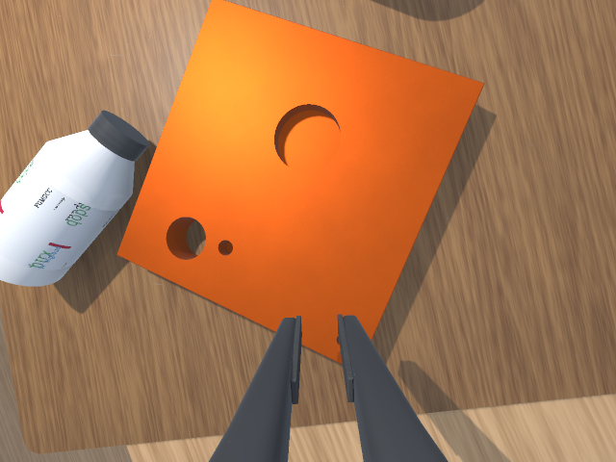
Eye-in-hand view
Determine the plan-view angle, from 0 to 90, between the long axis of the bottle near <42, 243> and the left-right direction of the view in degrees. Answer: 46°
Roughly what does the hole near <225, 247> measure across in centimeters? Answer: 0.9 cm
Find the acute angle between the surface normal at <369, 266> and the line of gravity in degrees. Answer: 0°
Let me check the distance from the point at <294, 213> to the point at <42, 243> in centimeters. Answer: 14.9 cm
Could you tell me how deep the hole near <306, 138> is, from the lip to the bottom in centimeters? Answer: 0.9 cm
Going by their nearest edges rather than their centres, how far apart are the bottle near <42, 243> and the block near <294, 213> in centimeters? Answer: 0.7 cm
